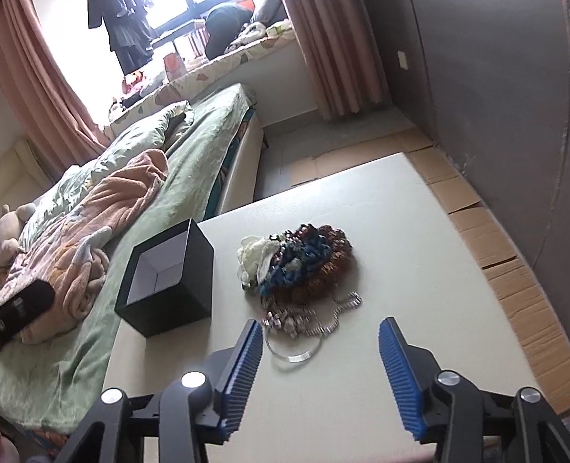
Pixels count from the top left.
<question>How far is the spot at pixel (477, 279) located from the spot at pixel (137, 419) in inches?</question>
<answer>9.8 inches.</answer>
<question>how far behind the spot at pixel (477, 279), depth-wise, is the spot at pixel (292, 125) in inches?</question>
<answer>64.3 inches.</answer>
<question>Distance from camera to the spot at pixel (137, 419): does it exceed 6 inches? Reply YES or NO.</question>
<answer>NO.</answer>
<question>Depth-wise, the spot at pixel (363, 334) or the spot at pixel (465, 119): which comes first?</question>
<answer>The spot at pixel (363, 334).</answer>
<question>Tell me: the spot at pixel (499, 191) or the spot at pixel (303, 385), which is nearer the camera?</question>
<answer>The spot at pixel (303, 385).</answer>
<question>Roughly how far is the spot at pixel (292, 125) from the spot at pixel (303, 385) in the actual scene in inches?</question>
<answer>71.8 inches.</answer>
